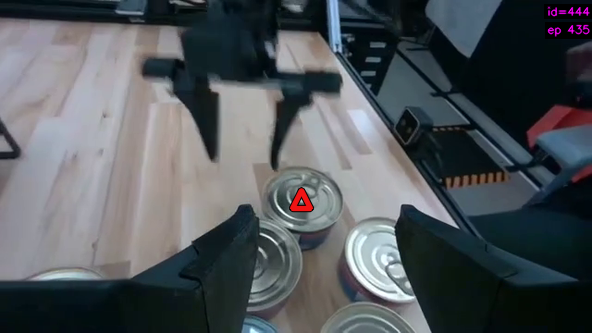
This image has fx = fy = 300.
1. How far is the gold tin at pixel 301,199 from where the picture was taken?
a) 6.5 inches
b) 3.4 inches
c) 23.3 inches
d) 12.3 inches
d
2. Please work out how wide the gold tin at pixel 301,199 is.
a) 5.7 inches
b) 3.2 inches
b
